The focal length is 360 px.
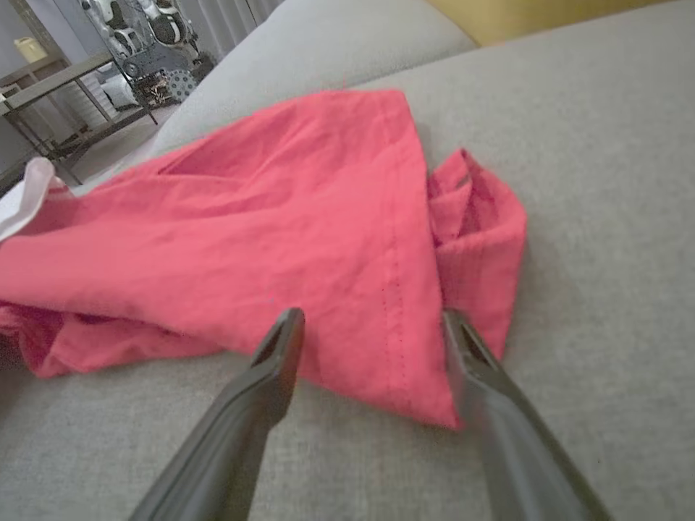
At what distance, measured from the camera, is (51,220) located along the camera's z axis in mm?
236

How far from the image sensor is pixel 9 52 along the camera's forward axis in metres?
2.626

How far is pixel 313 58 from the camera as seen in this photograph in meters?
0.585

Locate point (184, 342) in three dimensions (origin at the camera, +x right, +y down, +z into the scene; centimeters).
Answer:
(-6.5, 3.3, 14.4)

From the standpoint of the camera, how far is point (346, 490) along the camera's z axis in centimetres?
9.3

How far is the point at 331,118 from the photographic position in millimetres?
208

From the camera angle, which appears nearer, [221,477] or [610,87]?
[221,477]

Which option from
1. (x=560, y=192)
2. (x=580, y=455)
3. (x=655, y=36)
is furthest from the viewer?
(x=655, y=36)

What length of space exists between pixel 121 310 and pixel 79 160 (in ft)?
9.178

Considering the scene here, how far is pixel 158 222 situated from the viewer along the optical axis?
0.680 ft

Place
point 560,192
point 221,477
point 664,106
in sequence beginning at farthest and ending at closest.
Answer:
point 664,106
point 560,192
point 221,477

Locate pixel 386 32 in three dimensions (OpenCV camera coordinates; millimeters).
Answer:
(61, -356, 581)

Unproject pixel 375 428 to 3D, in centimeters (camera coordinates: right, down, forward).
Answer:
(0.8, 5.0, 10.1)

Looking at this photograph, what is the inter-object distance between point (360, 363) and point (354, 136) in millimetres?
140

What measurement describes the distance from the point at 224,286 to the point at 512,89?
0.207 m

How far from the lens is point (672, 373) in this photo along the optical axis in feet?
0.282

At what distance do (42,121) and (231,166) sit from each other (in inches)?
118.52

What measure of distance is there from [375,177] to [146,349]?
122 mm

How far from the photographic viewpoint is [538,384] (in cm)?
9.5

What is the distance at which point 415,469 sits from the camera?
9.1 centimetres

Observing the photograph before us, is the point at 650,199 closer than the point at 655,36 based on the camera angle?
Yes

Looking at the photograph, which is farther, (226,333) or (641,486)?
(226,333)

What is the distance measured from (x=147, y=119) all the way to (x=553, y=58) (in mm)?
2938
